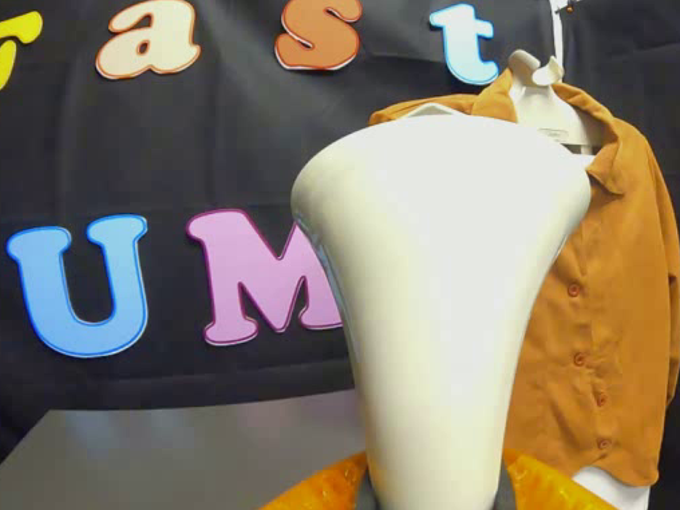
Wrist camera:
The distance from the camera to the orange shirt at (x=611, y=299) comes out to 43.8 cm.
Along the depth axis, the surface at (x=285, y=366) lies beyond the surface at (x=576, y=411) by 51.6 cm.
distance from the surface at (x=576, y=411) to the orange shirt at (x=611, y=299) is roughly 16.2 cm
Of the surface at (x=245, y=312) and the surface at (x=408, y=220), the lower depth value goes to the surface at (x=408, y=220).
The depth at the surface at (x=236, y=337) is 90.8 cm.
